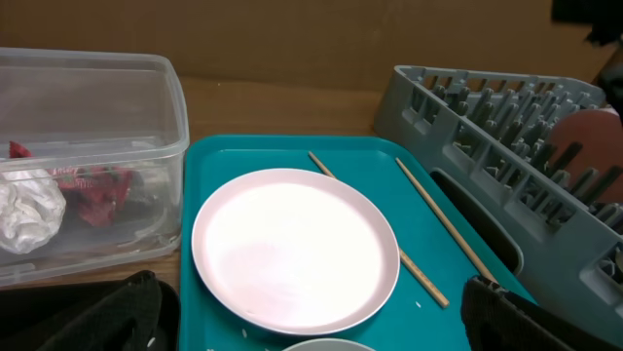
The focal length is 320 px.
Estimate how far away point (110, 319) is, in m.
0.072
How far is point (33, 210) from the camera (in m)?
0.230
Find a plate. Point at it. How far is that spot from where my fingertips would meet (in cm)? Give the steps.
Where the fingertips would meet: at (308, 288), depth ≈ 9.5 cm
Plate: at (297, 257), depth ≈ 28.6 cm
Ahead = object depth - fingertip depth = 28.6 - 9.5 = 19.1 cm
Right of the fingertips ≈ -1.2 cm
Down from the fingertips ≈ 4.0 cm
Straight-line distance = √(ahead² + right² + down²) = √(19.1² + (-1.2)² + 4.0²) = 19.6 cm
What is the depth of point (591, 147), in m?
0.338
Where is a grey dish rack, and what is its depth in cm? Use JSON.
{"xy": [518, 103], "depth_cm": 60.3}
